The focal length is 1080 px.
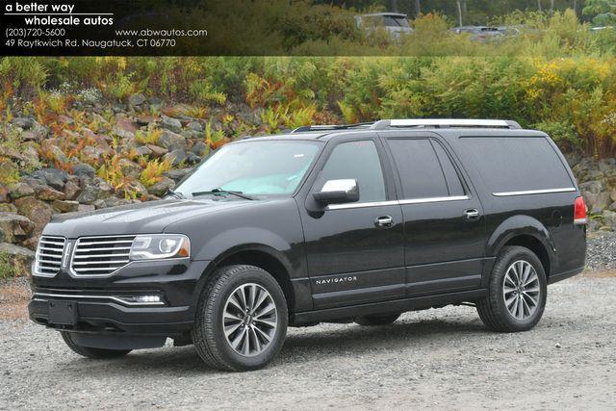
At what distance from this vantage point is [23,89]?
773 inches

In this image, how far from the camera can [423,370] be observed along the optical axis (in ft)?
27.3

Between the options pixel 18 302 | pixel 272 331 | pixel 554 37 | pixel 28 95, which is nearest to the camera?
pixel 272 331

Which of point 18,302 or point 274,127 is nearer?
point 18,302

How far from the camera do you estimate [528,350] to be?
9.23 metres

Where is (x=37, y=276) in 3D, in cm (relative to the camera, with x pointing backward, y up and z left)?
(-866, -57, 217)

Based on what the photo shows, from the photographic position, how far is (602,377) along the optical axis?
25.7 ft

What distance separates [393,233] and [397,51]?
15.4m

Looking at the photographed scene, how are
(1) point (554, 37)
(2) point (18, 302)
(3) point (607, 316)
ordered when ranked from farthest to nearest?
(1) point (554, 37) → (2) point (18, 302) → (3) point (607, 316)

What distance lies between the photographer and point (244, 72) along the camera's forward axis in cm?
2198

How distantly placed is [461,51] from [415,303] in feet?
47.9

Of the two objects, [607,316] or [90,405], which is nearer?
[90,405]

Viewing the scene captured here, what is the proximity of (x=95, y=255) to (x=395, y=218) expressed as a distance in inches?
105

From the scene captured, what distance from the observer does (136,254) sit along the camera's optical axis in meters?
8.07

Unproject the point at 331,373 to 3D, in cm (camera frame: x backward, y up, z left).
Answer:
(-823, -128, -18)

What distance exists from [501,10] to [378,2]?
18367 mm

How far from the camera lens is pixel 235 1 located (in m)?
24.5

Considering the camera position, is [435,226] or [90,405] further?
[435,226]

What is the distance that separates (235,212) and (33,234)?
8381 mm

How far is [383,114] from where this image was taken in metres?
21.7

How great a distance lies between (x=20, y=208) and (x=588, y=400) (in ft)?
37.2

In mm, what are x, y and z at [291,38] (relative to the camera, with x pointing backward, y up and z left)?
(-24375, 3750, 379)

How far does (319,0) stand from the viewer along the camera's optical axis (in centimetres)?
4134
